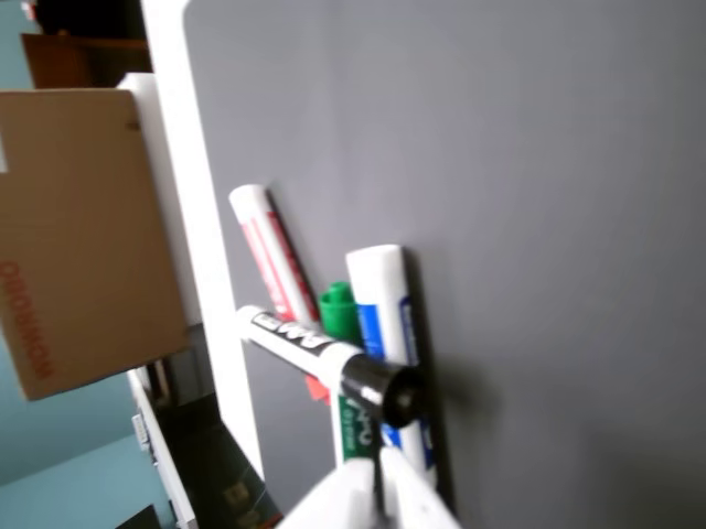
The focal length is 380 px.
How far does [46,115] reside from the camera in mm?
521

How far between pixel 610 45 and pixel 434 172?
50mm

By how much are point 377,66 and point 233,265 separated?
0.203 m

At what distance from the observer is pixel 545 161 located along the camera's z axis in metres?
0.086

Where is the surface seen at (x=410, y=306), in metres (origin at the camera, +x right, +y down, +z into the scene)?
(0.021, 0.013, 0.136)

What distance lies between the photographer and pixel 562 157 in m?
0.083

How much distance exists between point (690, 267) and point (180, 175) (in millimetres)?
375

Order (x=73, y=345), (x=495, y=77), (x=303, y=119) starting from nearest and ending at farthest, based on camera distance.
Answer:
(x=495, y=77)
(x=303, y=119)
(x=73, y=345)

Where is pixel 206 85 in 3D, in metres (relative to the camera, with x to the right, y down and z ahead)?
(-0.091, -0.117, 0.243)

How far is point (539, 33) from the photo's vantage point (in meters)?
0.081

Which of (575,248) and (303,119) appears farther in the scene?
(303,119)

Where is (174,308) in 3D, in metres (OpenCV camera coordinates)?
(-0.304, 0.066, 0.663)

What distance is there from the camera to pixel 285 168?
185mm

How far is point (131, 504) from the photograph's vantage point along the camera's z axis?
2.807m

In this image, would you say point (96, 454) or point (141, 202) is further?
point (96, 454)

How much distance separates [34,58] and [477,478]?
7.102ft

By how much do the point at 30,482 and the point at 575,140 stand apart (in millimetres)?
4149

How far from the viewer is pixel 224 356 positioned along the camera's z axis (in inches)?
15.29

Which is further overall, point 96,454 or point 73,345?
point 96,454

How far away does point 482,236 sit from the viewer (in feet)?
0.342

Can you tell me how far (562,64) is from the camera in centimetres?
7.9

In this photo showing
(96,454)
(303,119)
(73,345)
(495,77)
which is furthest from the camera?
(96,454)

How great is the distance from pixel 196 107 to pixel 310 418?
0.741 feet
